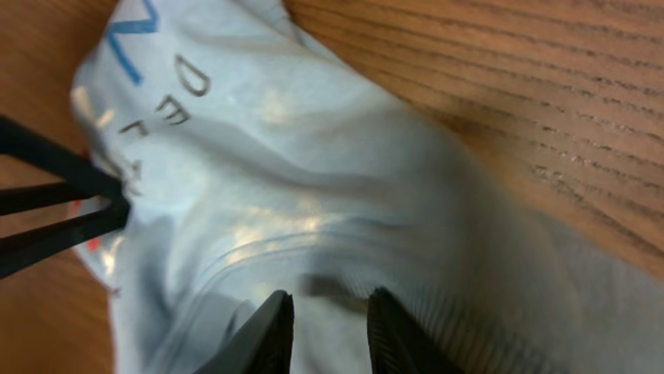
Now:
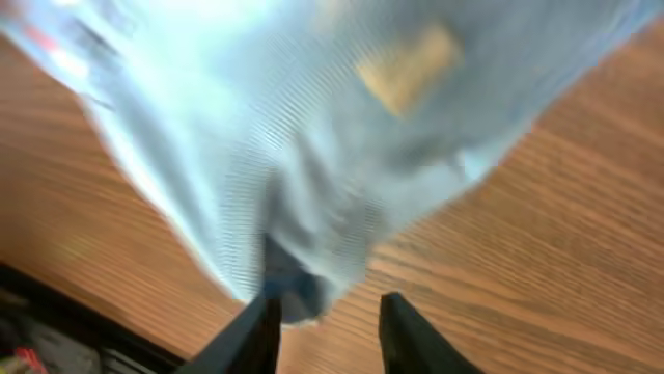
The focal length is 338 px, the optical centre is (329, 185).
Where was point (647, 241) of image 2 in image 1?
out of view
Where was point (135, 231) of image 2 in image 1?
out of view
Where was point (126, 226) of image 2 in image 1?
out of view
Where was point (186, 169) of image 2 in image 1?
out of view
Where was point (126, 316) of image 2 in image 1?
out of view
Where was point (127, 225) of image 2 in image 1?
out of view
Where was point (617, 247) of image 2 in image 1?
out of view
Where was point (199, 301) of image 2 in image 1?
out of view
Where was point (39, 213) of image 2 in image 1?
out of view
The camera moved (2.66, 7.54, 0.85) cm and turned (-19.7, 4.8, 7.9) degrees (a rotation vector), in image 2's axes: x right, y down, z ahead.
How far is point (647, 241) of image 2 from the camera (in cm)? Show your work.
Match in image 1: out of view, so can't triangulate
Depth by eye ≈ 14.7 cm
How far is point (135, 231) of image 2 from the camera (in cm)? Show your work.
Match in image 1: out of view, so can't triangulate
Depth by eye ≈ 23.6 cm
